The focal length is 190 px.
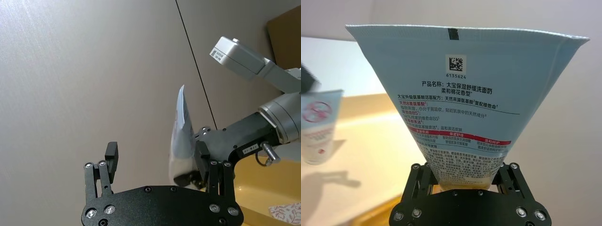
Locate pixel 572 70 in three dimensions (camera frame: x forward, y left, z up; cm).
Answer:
(25.3, -16.5, 5.8)

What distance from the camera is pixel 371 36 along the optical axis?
6.2cm

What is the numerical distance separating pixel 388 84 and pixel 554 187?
0.321 metres

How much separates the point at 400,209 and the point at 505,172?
7.8 centimetres

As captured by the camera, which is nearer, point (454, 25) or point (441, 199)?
point (441, 199)

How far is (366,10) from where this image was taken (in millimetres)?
645

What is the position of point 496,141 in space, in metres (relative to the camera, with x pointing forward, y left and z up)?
(0.089, -0.021, -0.014)

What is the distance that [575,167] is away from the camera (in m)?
0.269

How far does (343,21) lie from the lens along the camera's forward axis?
64.7cm

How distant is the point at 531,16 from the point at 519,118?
10.51 inches

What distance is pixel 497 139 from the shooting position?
0.088 meters

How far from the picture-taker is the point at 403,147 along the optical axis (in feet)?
1.584

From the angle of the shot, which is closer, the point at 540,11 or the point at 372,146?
the point at 540,11

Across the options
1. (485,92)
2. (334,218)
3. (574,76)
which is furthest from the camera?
(334,218)

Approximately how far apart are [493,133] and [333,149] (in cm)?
42.6

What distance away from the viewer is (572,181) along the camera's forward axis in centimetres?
27.5

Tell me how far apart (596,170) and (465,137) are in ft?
0.847

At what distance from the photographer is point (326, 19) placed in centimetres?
62.1

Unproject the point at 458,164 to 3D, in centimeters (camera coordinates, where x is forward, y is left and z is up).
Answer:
(10.6, -0.4, -2.9)

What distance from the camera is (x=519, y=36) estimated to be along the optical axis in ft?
0.182

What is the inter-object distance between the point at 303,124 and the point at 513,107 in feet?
1.094

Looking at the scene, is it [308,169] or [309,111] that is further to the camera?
[308,169]

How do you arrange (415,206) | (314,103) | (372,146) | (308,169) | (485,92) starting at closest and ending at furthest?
1. (485,92)
2. (415,206)
3. (314,103)
4. (308,169)
5. (372,146)
